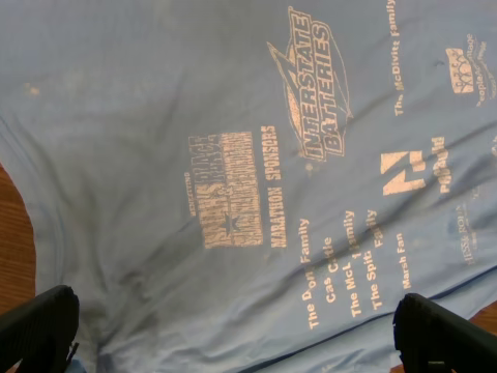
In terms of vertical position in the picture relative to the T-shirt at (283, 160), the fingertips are further down.
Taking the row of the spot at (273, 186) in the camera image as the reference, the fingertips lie below it.
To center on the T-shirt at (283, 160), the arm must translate right.
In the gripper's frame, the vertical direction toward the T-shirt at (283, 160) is down.
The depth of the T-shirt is 263 mm.
